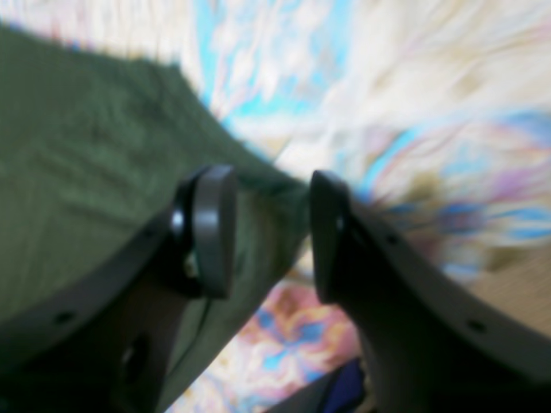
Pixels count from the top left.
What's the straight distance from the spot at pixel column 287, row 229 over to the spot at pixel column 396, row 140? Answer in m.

They're about 0.073 m apart.

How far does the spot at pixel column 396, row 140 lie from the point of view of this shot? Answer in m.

Roughly 0.145 m.

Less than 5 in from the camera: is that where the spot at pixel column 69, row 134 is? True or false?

False

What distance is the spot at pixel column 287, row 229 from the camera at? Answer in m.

Maybe 0.179 m.

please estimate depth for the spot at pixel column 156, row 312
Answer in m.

The spot at pixel column 156, row 312 sits about 0.079 m away.

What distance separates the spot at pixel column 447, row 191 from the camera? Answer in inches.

Its depth is about 5.5 in.

